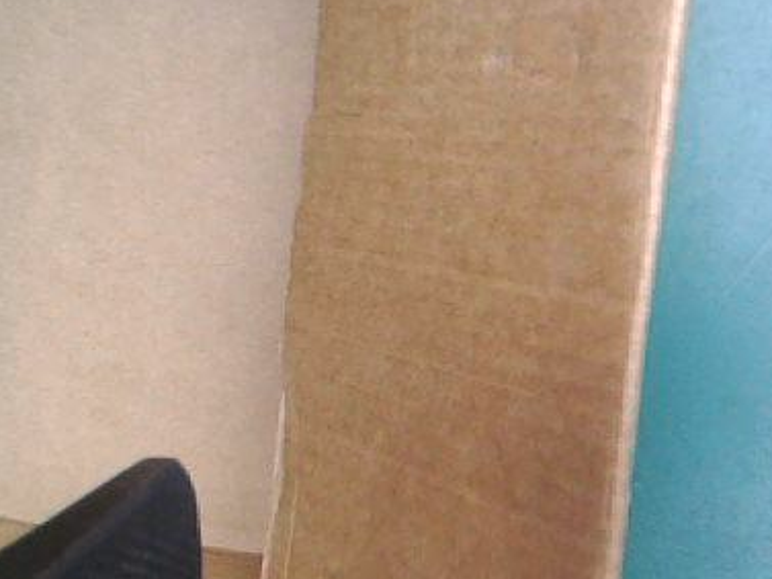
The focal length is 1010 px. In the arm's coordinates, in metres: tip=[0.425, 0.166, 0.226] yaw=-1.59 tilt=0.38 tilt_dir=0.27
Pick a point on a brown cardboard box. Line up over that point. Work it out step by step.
Brown cardboard box: pixel (87, 307)
Spot straight below the gripper: (568, 482)
Gap right in the image ~ -0.138 m
Gap up in the image ~ 0.019 m
Image right, in the arm's axes = (cos(yaw), sin(yaw)) = (cos(-1.59), sin(-1.59)) = (-0.019, -1.000)
Image up, in the arm's axes = (-sin(yaw), cos(yaw)) = (1.000, -0.019)
Move = gap right * image right + gap up * image up = -0.138 * (-0.019, -1.000) + 0.019 * (1.000, -0.019) = (0.022, 0.138) m
New position = tip + move = (0.425, 0.166) + (0.022, 0.138) = (0.447, 0.304) m
Distance to move = sqrt(0.022**2 + 0.138**2) = 0.140 m
Lined up before moving (within 0.02 m)? 0.140 >= 0.02, so no
